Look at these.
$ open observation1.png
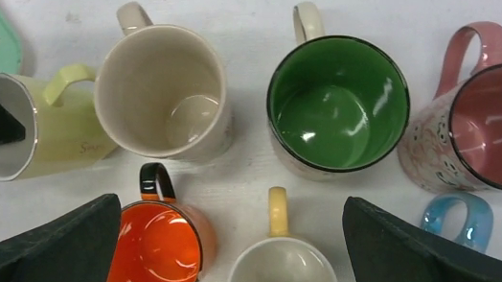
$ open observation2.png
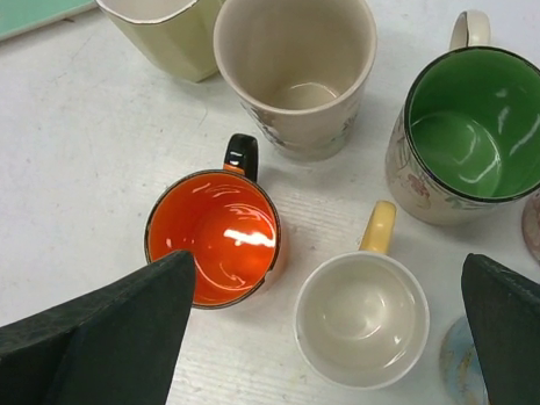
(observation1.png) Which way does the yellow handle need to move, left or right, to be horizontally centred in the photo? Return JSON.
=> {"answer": "right"}
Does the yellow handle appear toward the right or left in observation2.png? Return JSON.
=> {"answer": "right"}
